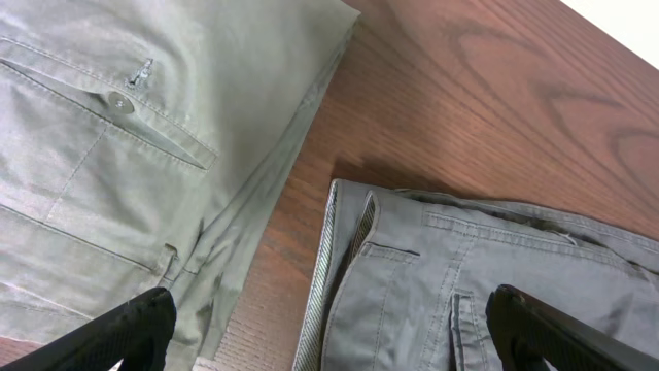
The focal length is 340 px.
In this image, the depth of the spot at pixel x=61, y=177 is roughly 18.9 centimetres.
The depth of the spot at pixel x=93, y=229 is 19.3 centimetres.
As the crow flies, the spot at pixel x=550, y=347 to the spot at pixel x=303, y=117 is 20.5 centimetres.
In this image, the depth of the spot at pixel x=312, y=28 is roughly 23.6 centimetres.
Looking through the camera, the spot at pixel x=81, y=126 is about 19.5 centimetres away.
